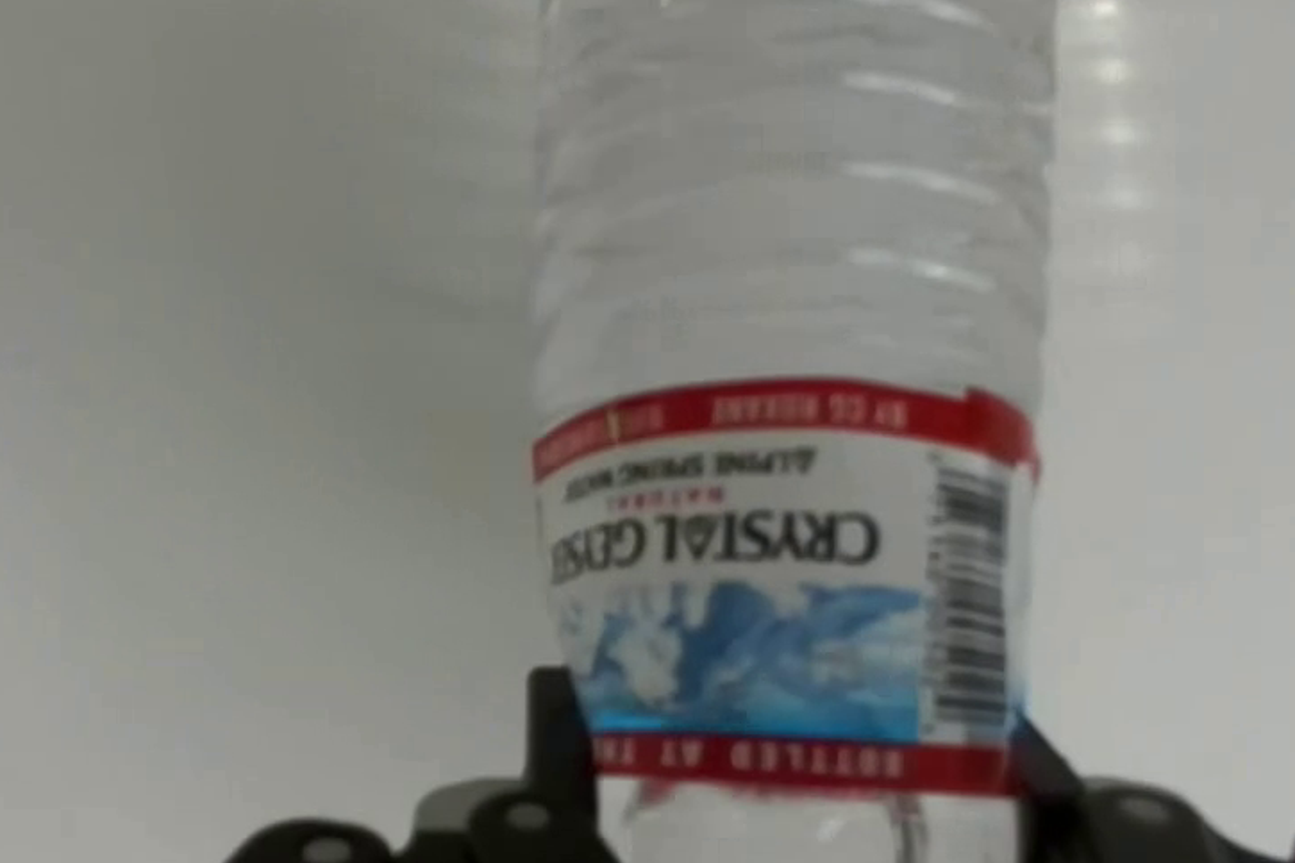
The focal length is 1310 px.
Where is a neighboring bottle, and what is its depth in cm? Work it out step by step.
Position in the image: (792, 163)
Edges: (535, 478), (1030, 493)
Apparent size = sqrt((1030 - 535)**2 + (493 - 478)**2) = 495 px
True size ~ 5.4 cm
Distance from the camera = focal length * true size / apparent size = 1310 * 5.4 / 495 = 14.3 cm
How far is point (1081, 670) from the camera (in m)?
0.219
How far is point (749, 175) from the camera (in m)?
0.138
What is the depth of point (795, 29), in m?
0.138
